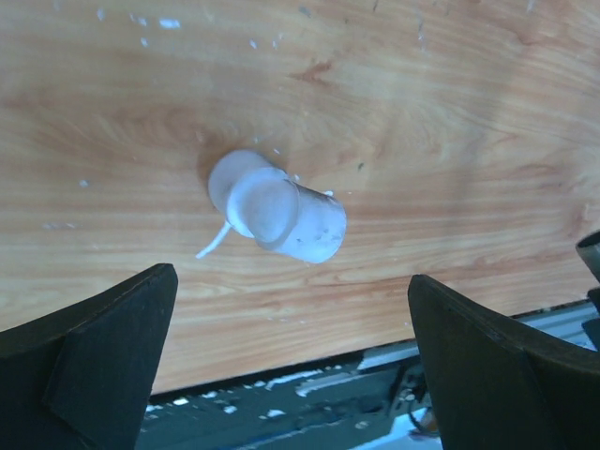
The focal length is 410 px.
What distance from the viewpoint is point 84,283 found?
0.197m

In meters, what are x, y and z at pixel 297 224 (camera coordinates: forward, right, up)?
(0.172, -0.001, 0.000)

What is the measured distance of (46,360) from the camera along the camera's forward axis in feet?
0.240

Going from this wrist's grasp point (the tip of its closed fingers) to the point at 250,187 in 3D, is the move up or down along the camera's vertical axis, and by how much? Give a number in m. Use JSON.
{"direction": "up", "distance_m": 0.037}

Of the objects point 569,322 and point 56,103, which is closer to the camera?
point 56,103

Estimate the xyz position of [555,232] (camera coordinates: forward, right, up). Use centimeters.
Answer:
(40.3, 25.4, -0.7)

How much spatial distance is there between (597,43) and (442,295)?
0.305m

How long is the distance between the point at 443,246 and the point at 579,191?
0.177 meters

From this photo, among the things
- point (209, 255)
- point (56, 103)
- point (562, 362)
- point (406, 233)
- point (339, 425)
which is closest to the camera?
point (562, 362)

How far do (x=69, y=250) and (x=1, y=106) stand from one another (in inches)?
2.67

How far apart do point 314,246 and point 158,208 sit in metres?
0.080

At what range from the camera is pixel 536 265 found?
0.417m

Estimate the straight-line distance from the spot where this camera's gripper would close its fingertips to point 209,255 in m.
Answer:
0.089

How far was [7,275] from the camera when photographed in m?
0.178

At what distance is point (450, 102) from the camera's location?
0.854ft

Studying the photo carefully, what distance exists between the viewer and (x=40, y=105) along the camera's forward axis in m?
0.157

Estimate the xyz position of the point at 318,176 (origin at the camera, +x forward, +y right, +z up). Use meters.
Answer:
(0.237, 0.010, 0.028)

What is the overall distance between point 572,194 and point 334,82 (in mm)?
301

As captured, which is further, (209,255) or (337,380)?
(337,380)

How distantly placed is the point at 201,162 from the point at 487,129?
20.7 centimetres

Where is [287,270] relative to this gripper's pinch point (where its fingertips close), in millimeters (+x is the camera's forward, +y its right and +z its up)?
(108, -5, -9)

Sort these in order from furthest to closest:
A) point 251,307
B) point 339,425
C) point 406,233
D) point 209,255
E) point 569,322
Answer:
point 569,322, point 339,425, point 406,233, point 251,307, point 209,255

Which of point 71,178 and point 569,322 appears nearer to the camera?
point 71,178

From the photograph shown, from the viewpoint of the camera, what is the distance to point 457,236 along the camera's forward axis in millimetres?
328

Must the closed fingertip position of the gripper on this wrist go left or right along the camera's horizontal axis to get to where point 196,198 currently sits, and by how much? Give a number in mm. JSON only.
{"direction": "left", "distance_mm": 49}

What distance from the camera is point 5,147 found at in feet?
0.515

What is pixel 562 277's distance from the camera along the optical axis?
45.9cm
